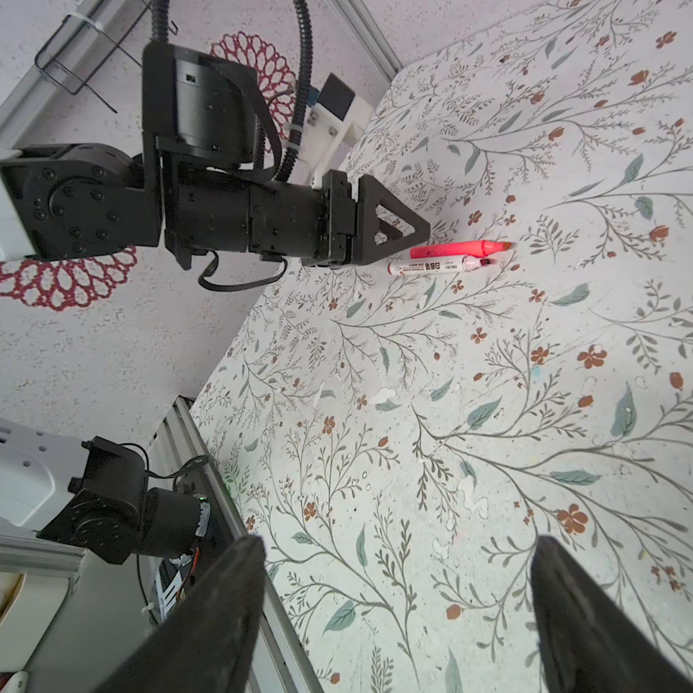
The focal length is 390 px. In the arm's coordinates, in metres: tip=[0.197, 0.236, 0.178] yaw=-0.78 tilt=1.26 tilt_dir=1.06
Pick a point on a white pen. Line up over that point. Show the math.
White pen: at (434, 265)
Going straight down, the gripper lands at: (604, 620)
Gap right in the image ≈ -0.061 m
Gap up in the image ≈ 0.275 m
Image right, in the arm's axes = (cos(yaw), sin(yaw)) = (cos(-0.78), sin(-0.78)) = (0.711, -0.703)
Image up, in the arm's axes = (-sin(yaw), cos(yaw)) = (0.703, 0.711)
Move = gap right × image right + gap up × image up = -0.061 × (0.711, -0.703) + 0.275 × (0.703, 0.711) = (0.150, 0.238) m
Target = tip + move = (0.197, 0.236) + (0.150, 0.238) = (0.347, 0.474) m
Length of the move = √(0.150² + 0.238²) = 0.281 m
Lined up before the move (within 0.02 m)? 0.281 ≥ 0.02, so no
